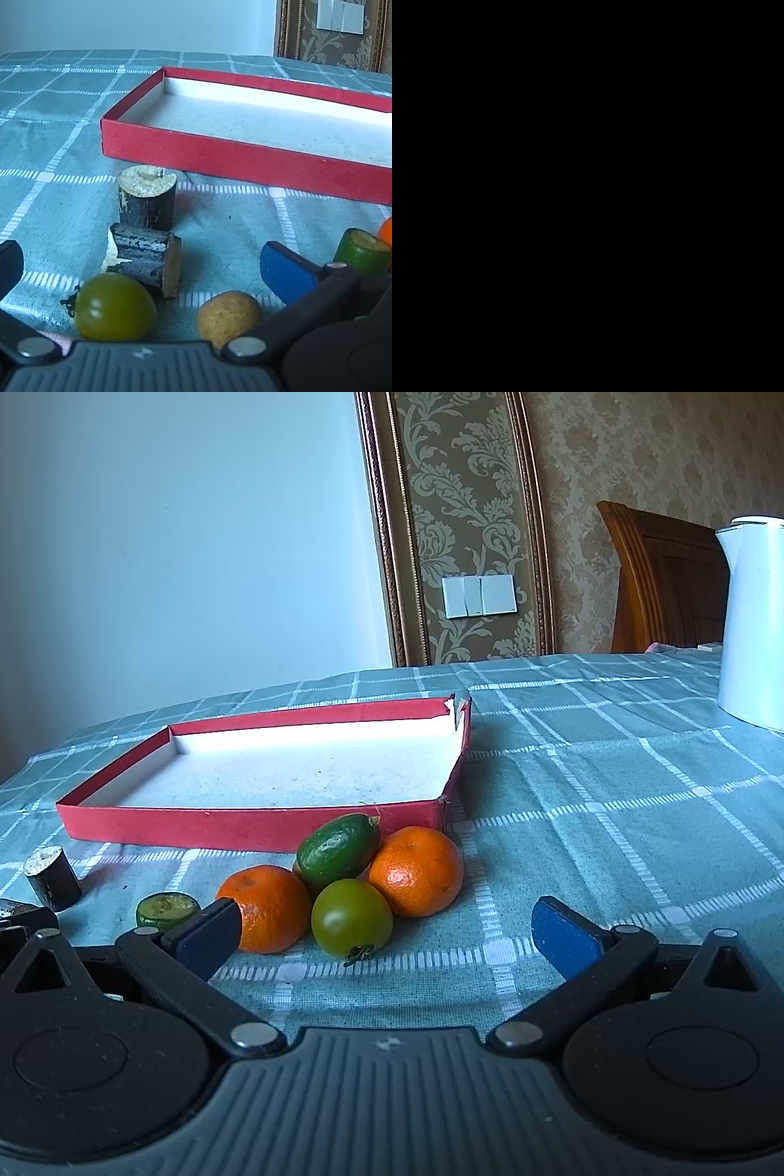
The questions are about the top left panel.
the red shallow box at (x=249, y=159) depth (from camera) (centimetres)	27
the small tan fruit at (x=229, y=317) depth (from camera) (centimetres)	15
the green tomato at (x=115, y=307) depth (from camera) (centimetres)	14
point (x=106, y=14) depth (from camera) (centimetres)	80
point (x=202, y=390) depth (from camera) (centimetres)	6
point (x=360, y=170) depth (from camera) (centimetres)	25
